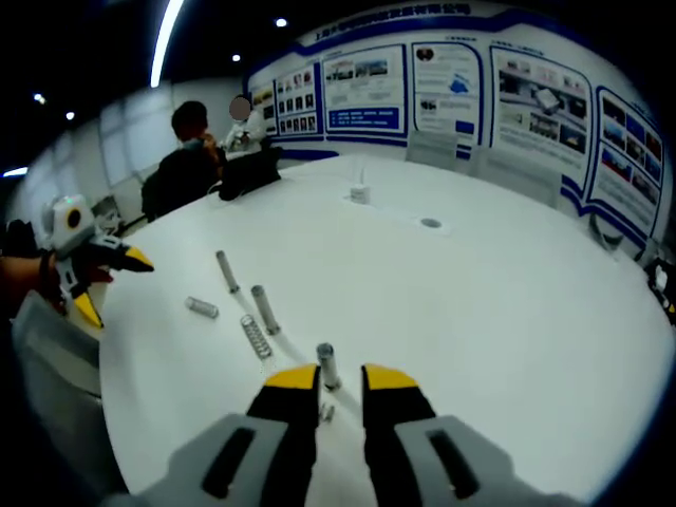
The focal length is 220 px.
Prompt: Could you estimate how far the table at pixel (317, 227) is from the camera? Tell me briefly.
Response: Around 39.2 centimeters.

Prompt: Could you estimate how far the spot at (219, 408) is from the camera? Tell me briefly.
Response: Around 13.8 centimeters.

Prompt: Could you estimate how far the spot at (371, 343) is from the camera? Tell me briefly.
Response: Around 19.7 centimeters.

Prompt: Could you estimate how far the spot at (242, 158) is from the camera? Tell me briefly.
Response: Around 53.5 centimeters.

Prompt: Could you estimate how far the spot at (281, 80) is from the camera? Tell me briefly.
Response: Around 259.0 centimeters.

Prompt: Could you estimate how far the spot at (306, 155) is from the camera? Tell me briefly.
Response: Around 306.7 centimeters.

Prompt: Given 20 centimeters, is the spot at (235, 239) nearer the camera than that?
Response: No

